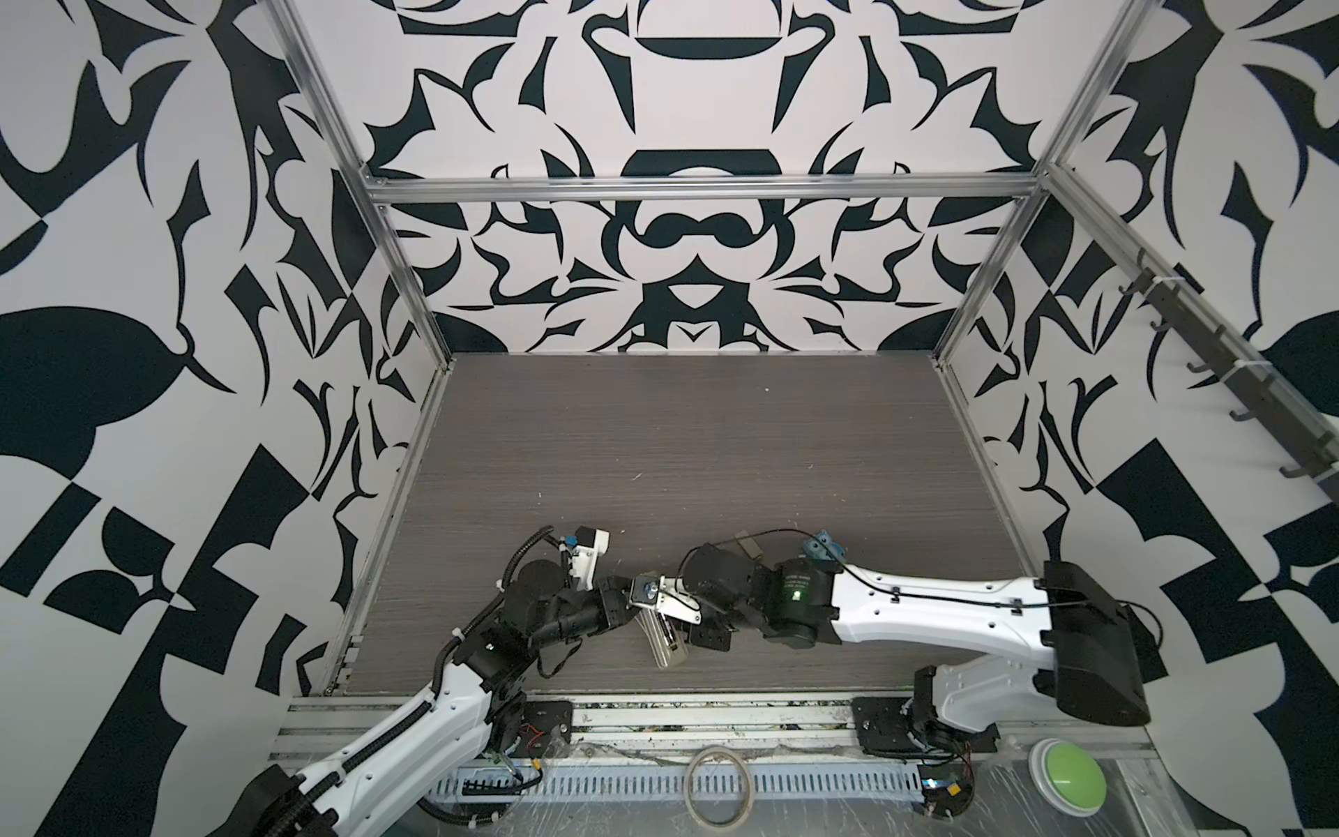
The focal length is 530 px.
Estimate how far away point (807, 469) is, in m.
1.041
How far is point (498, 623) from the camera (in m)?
0.656
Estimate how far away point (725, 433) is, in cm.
110.8
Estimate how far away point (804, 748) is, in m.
0.745
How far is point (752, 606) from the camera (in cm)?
56.0
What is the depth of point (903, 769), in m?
0.728
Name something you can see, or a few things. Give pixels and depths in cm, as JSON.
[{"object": "clear tape roll", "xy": [750, 789], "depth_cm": 69.4}, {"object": "white slotted cable duct", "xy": [849, 780], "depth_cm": 72.1}]
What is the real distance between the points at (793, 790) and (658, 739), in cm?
19.2
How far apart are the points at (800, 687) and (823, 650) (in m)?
0.068
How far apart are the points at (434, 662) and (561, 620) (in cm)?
15.5
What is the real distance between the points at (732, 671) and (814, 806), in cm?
19.1
